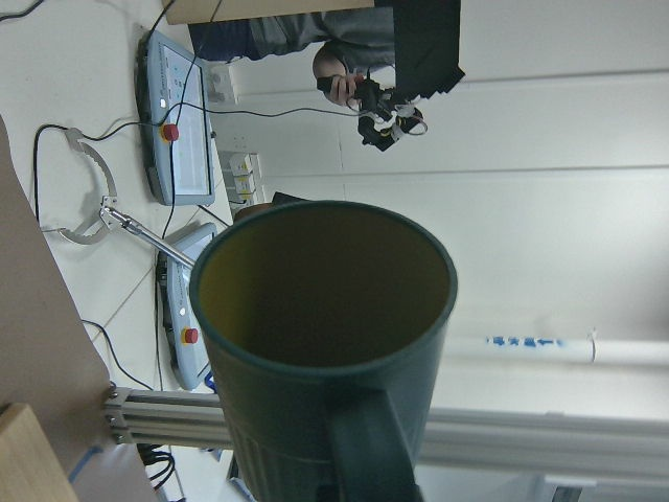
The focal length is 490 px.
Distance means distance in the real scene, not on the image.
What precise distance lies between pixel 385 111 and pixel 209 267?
0.99 meters

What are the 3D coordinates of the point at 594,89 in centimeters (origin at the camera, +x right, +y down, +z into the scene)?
(112.8, -71.5, 211.0)

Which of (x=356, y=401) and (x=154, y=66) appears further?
(x=154, y=66)

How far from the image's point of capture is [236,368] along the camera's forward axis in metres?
0.13

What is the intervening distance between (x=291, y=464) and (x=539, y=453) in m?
0.43

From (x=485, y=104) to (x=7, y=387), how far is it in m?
2.19

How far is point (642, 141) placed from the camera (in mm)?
2197

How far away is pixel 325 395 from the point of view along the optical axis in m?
0.12

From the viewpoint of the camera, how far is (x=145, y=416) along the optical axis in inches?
22.11

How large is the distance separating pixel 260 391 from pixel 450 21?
893 millimetres

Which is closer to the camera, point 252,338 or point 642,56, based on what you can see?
point 252,338

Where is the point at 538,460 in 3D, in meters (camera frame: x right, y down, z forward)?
(0.206, 0.209, 0.490)

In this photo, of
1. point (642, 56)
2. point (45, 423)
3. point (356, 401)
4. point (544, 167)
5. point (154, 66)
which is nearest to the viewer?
point (356, 401)

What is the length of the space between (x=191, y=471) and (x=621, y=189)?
7.392ft

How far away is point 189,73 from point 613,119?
1965 millimetres

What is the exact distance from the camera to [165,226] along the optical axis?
0.91 metres

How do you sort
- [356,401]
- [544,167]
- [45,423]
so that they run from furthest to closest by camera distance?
[544,167] → [45,423] → [356,401]

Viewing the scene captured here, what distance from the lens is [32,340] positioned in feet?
1.50

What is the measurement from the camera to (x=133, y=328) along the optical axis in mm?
814

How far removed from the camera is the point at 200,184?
99.2cm

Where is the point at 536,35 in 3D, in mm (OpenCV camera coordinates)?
(848, -920, 2040)

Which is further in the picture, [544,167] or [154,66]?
[544,167]

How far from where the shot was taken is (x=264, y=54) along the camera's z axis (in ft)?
4.33
